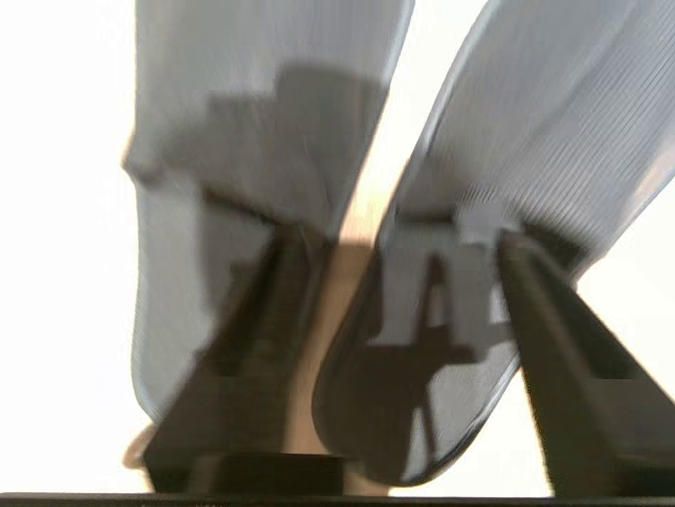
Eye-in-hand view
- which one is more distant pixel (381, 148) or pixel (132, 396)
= pixel (132, 396)
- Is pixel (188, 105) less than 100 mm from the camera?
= no
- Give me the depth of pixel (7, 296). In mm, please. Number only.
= 227
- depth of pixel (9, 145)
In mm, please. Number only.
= 210
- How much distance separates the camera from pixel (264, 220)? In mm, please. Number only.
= 204
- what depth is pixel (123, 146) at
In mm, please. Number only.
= 208
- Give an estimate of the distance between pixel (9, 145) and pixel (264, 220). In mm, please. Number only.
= 119
